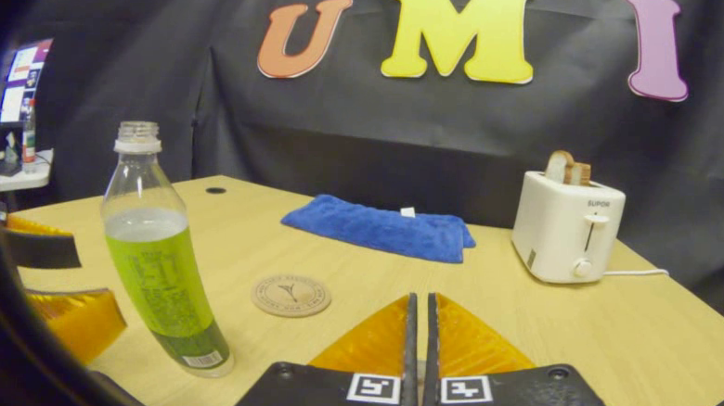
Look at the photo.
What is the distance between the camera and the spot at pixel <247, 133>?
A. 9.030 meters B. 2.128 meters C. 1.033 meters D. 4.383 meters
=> C
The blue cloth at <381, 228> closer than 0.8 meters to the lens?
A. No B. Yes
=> B
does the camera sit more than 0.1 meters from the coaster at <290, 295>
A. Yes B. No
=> A
